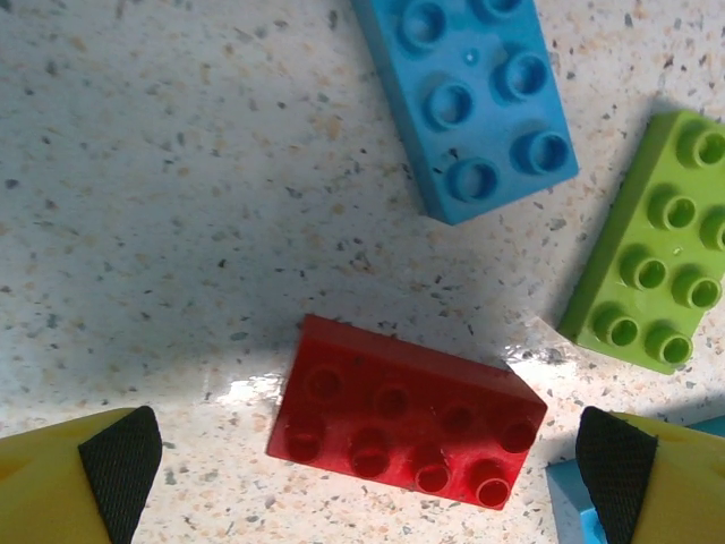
the red lego at <402, 414> distance to camera (cm):
10
the blue brick at <476, 95> distance from lens (cm):
9
sensor-to-green brick at <663, 243> distance (cm):
11
true distance the green brick at <663, 243> to the point at <184, 502> (cm):
15
